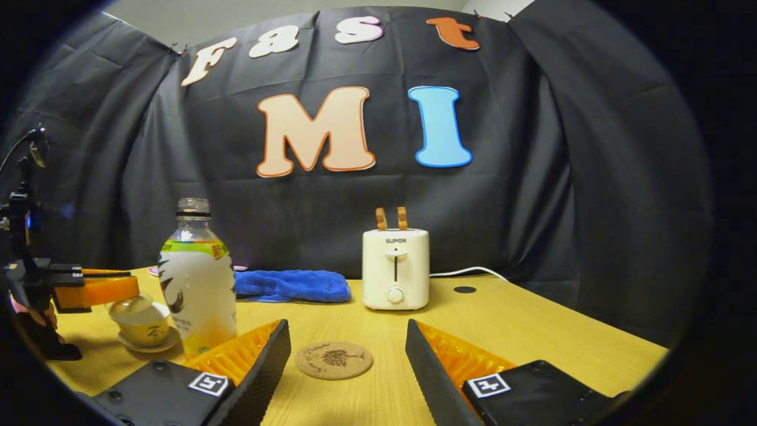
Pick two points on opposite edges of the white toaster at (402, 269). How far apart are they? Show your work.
Actual span ≈ 13.5 cm
Opposite edges: (362, 269), (429, 269)
Span in the image = 429 - 362 = 67 px
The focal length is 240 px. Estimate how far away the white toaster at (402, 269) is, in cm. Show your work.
Distance from the camera = focal length · actual span / span in the image = 240 · 13.5 / 67 = 48.4 cm
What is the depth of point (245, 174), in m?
0.855
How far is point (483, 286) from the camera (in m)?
0.580
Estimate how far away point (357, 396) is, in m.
0.189
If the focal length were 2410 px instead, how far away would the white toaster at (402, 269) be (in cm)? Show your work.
Distance from the camera = focal length · actual span / span in the image = 2410 · 13.5 / 67 = 485.6 cm
